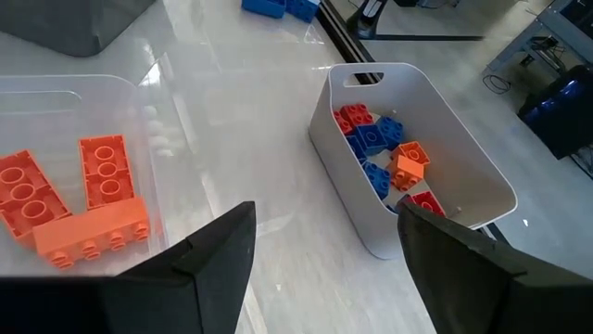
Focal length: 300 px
(1) Which fits the blank to make this false, farther from or closer to: 'the orange block at (72, 239) is ___ the camera than the blue block at (367, 133)'?
A) farther from
B) closer to
Solution: A
(2) Would pushing the blue block at (367, 133) away from the orange block at (72, 239) send it rightward in this image?
A) yes
B) no
Solution: A
(3) Suppose both were swapped for identical balls at the same spots. Which ball would appear larger, the orange block at (72, 239) or the blue block at (367, 133)?
A) the blue block
B) the orange block
Solution: B
(4) Would a gripper entering from the right border of the photo reach the orange block at (72, 239) sooner than one entering from the left border?
A) yes
B) no
Solution: B
(5) Counting pixel columns from the left edge, does the white bin at (473, 189) come before the middle column?
A) no
B) yes
Solution: A
